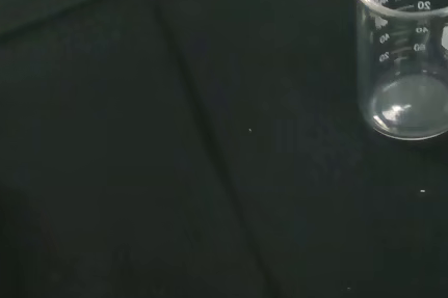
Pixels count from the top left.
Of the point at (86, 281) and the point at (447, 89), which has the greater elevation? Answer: The point at (447, 89)
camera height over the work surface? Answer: About 25.4 centimeters
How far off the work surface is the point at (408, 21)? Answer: About 7.2 centimeters
